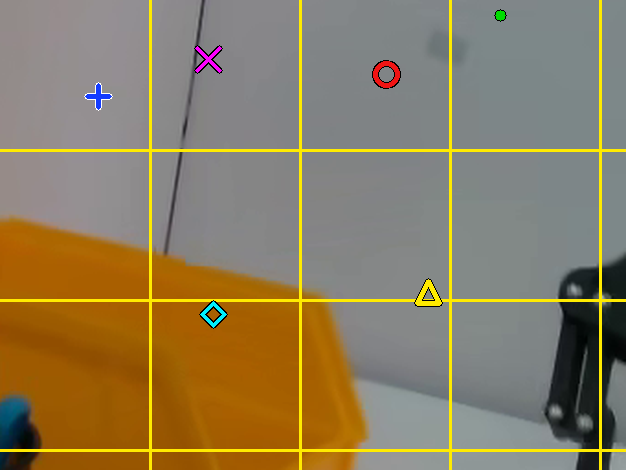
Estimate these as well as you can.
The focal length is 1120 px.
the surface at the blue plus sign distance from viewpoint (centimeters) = 77
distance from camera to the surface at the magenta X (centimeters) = 89
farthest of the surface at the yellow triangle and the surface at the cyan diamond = surface at the yellow triangle
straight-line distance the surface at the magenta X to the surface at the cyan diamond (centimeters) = 38
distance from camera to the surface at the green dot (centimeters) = 81
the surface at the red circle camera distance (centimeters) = 84
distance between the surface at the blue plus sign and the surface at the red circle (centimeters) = 21
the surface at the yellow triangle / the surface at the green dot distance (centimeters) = 21
